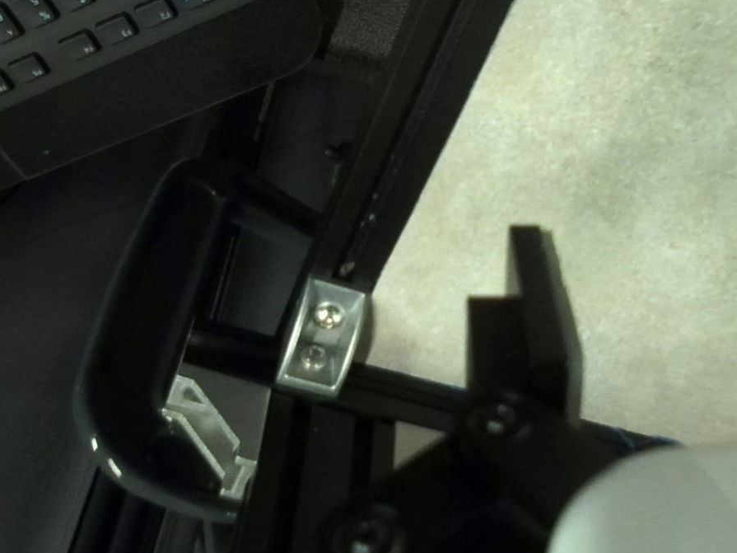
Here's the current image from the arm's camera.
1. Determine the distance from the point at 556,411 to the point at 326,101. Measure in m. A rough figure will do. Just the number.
0.93
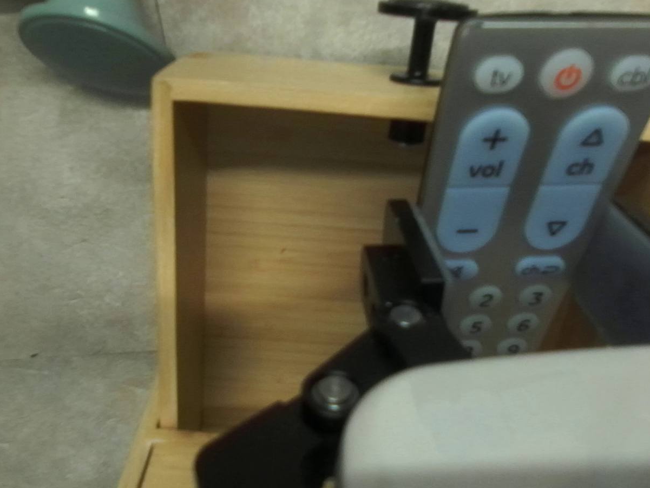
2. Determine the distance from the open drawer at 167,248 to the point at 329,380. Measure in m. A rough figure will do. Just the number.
0.09
